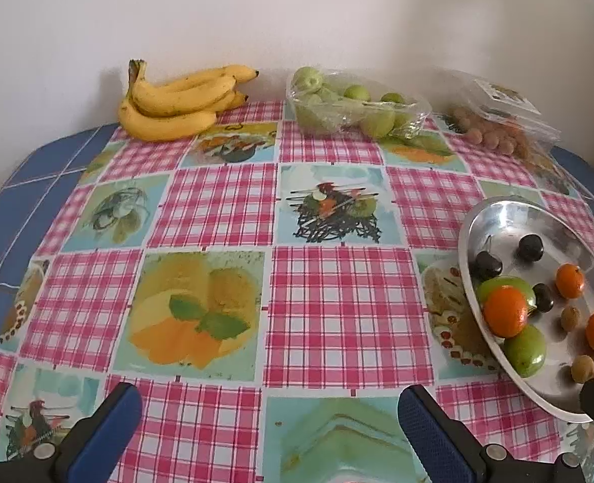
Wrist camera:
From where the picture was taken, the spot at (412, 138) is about forty centimetres away.
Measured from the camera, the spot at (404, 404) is nine centimetres away.
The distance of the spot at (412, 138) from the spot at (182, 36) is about thirty-eight centimetres.
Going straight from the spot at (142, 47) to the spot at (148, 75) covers five centimetres.
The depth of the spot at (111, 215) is thirty-one centimetres.
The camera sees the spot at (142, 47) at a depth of forty centimetres.
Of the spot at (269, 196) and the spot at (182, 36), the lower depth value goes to the spot at (269, 196).
